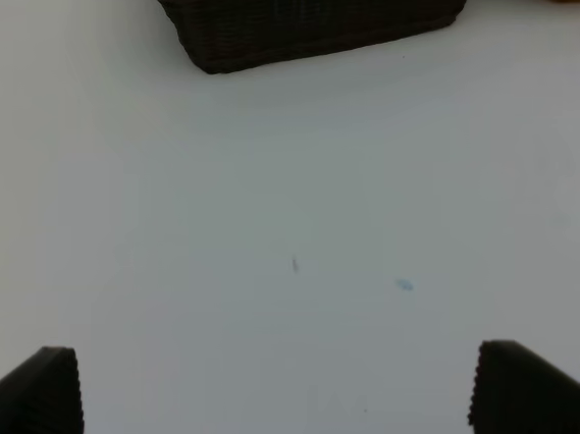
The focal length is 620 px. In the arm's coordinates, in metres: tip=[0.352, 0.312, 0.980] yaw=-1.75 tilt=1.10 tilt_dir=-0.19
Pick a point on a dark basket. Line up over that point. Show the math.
Dark basket: at (239, 18)
Spot straight below the gripper: below the picture
Error right in the picture ≈ -0.013 m
Error up in the picture ≈ 0.336 m
Picture right, in the arm's axes = (cos(yaw), sin(yaw)) = (cos(-1.75), sin(-1.75)) = (-0.178, -0.984)
Picture up, in the arm's axes = (-sin(yaw), cos(yaw)) = (0.984, -0.178)
Move = error right × picture right + error up × picture up = -0.013 × (-0.178, -0.984) + 0.336 × (0.984, -0.178) = (0.333, -0.047) m
Target = tip + move = (0.352, 0.312) + (0.333, -0.047) = (0.685, 0.265) m
Length of the move = √(0.333² + (-0.047)²) = 0.336 m
Lined up already (within 0.02 m)? 0.336 ≥ 0.02, so no
